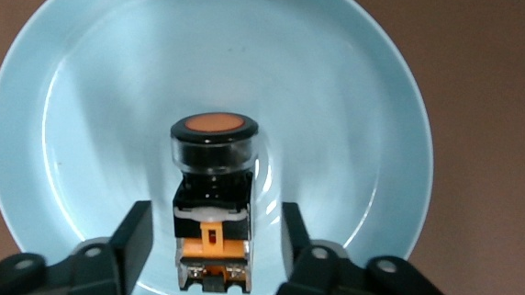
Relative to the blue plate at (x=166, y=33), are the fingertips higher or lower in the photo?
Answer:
Lower.
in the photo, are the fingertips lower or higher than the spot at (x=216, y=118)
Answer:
Lower.
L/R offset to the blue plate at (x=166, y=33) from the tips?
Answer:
Left: 0.019 m.
